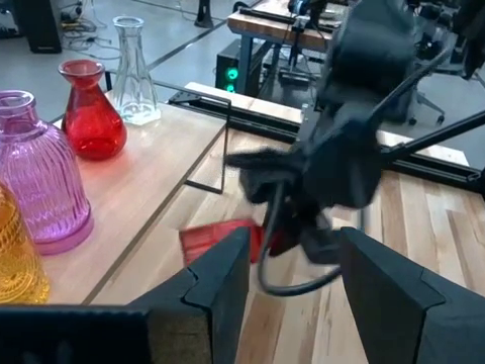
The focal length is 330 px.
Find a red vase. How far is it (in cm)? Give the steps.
Pixel: (93, 127)
Opposite edges: (69, 61), (104, 159)
Apparent span = √((104 - 69)² + (159 - 61)²) = 104 px
True span ≈ 10.8 cm
Distance = focal length × true span / apparent span = 330 × 10.8 / 104 = 34.3 cm
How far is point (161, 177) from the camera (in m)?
0.377
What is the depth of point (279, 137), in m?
0.758
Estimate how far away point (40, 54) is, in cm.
293.5
